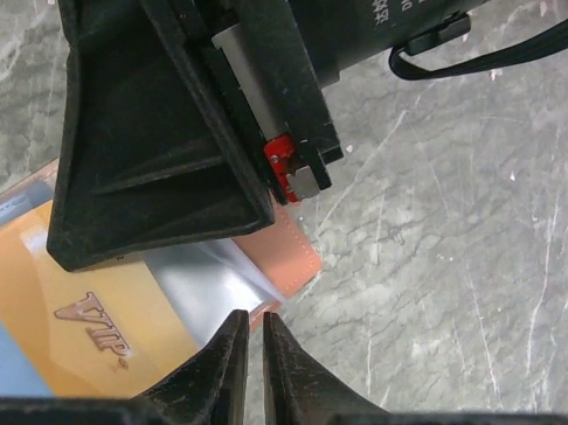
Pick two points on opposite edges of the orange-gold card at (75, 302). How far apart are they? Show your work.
True size ~ 5.1 cm
Edges: (19, 345), (136, 257)
Size in the image = sqrt((136 - 19)**2 + (345 - 257)**2) = 146 px
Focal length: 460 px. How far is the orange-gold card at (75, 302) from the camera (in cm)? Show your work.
Distance = focal length * true size / size in the image = 460 * 5.1 / 146 = 16.1 cm
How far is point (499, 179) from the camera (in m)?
0.294
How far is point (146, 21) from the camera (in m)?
0.104
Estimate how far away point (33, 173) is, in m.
0.174
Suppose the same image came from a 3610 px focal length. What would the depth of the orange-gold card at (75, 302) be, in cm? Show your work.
Distance = focal length * true size / size in the image = 3610 * 5.1 / 146 = 126.1 cm
